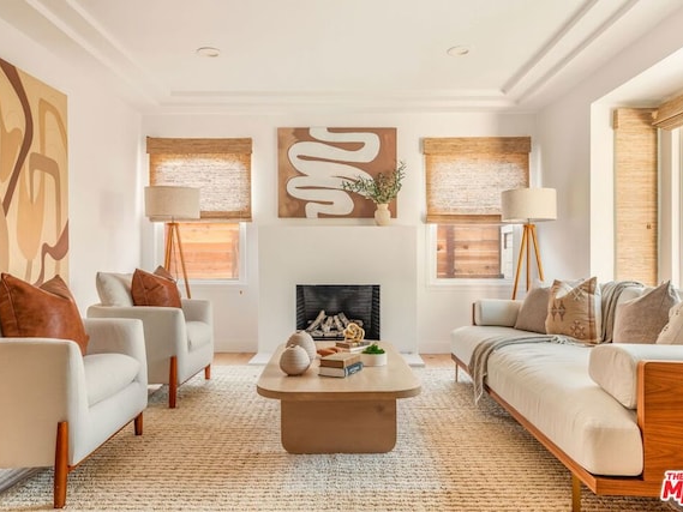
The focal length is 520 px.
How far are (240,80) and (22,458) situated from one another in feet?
11.9

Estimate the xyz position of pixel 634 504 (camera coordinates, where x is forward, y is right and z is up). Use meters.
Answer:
(2.06, 1.15, -0.98)

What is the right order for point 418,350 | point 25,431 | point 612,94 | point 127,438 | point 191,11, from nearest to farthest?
1. point 25,431
2. point 127,438
3. point 191,11
4. point 612,94
5. point 418,350

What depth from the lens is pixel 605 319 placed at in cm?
325

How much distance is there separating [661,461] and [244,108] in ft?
15.3

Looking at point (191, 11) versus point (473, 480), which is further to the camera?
point (191, 11)

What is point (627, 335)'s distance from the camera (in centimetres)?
270

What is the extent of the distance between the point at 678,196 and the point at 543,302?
1.49 meters

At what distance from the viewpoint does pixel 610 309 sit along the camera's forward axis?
3.24 meters

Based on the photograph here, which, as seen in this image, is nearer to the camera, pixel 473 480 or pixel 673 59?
pixel 473 480

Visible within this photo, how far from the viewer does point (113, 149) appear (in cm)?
483

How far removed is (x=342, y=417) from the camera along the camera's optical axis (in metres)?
2.55

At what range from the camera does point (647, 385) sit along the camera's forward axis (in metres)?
1.75

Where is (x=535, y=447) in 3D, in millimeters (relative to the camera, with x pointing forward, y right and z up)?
(2675, 994, -982)

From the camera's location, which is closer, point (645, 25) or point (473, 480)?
point (473, 480)

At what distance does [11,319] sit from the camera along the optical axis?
229 centimetres

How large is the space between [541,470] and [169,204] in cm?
370

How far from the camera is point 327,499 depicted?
83.2 inches

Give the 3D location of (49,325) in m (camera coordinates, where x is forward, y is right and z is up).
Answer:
(2.33, -1.31, -0.31)

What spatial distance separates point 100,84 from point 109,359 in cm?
301

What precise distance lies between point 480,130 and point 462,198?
741 millimetres

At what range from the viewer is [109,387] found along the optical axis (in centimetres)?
238

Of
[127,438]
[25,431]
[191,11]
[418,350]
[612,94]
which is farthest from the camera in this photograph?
[418,350]
